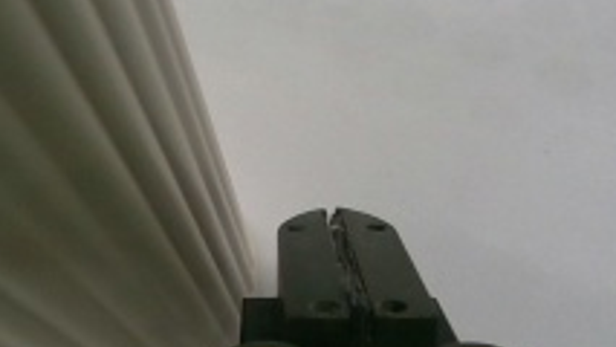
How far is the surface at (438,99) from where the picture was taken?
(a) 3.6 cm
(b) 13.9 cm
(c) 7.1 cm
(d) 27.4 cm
b
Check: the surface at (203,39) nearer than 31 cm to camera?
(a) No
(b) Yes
b
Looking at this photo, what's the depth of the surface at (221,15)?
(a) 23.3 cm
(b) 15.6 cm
b
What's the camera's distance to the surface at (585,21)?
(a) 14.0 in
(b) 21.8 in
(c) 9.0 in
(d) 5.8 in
d
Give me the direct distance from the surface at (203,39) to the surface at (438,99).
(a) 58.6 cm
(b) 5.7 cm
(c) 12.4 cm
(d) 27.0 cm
b
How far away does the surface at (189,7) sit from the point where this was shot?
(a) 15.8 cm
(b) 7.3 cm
a
